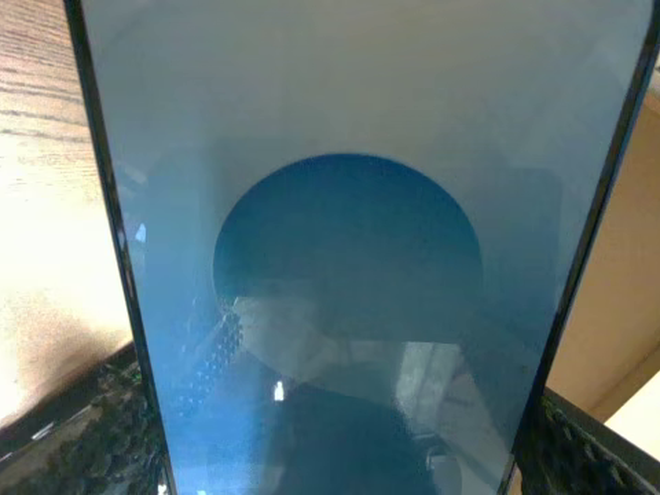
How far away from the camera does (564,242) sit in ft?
0.234

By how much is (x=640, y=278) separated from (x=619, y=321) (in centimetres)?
9.5

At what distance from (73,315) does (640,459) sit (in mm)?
399

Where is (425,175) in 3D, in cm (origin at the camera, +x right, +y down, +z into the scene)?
(1.5, -1.1, 6.8)

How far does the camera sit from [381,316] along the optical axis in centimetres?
7.9

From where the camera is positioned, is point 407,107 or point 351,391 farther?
point 351,391

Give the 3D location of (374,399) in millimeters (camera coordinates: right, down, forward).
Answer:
(9, 30, 87)

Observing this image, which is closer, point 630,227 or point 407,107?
point 407,107

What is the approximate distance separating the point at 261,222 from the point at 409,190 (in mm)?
24

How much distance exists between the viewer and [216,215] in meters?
0.073

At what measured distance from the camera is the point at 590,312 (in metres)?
0.887

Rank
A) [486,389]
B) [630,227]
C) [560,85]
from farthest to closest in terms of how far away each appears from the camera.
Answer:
[630,227]
[486,389]
[560,85]

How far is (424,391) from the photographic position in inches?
3.35

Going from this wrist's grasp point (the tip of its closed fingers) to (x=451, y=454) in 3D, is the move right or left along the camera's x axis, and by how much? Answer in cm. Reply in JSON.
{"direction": "right", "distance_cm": 2.3}

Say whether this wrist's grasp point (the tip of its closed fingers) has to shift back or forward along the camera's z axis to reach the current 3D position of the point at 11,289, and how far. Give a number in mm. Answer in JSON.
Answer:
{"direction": "forward", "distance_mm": 181}

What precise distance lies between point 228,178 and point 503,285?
0.049 meters

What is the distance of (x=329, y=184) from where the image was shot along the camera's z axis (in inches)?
2.74

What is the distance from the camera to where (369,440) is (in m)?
0.091

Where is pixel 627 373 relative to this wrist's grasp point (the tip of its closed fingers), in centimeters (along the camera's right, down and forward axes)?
(61.4, 22.7, 79.8)

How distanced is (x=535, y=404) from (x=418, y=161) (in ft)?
0.178

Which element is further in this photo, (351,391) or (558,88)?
(351,391)

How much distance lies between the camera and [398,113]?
65 millimetres

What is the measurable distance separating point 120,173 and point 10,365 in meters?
0.348

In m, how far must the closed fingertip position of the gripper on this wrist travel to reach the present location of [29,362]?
0.362

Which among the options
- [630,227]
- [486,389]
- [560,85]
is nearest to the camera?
[560,85]

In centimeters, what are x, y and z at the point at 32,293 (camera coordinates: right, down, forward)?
(-19.4, 3.0, 29.7)

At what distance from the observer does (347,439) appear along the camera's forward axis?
0.091 metres
